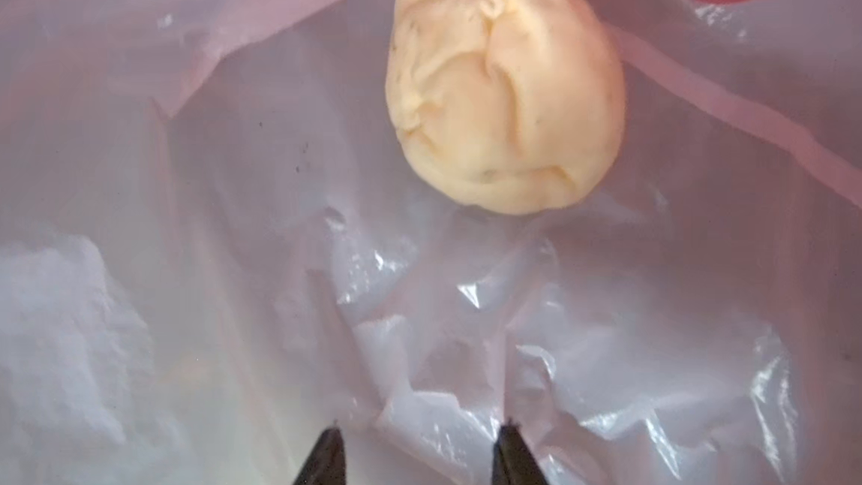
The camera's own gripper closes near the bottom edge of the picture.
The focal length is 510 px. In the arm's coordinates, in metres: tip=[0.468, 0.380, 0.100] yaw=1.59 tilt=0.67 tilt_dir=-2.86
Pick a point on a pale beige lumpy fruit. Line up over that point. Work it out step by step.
Pale beige lumpy fruit: at (506, 75)
Spot straight below the gripper: (454, 373)
Error right in the picture ≈ 0.021 m
Error up in the picture ≈ 0.078 m
Picture right, in the arm's axes = (cos(yaw), sin(yaw)) = (cos(1.59), sin(1.59)) = (-0.019, 1.000)
Picture up, in the arm's axes = (-sin(yaw), cos(yaw)) = (-1.000, -0.019)
Move = error right · picture right + error up · picture up = 0.021 · (-0.019, 1.000) + 0.078 · (-1.000, -0.019) = (-0.078, 0.020) m
New position = tip + move = (0.468, 0.380) + (-0.078, 0.020) = (0.390, 0.400) m
Length of the move = √((-0.078)² + 0.020²) = 0.081 m
Lined up before moving (within 0.02 m)? 0.081 ≥ 0.02, so no
